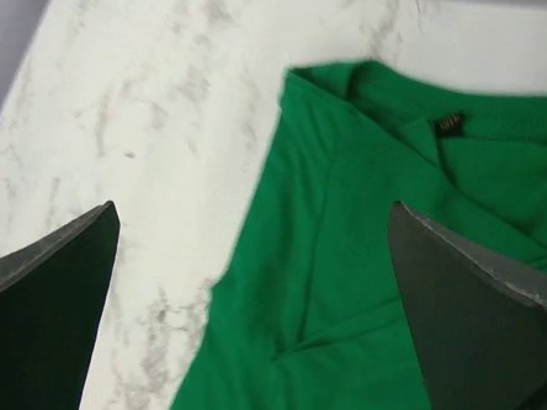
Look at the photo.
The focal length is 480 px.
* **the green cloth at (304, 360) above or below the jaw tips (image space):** below
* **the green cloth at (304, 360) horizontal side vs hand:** right
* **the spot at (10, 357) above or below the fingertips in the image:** below
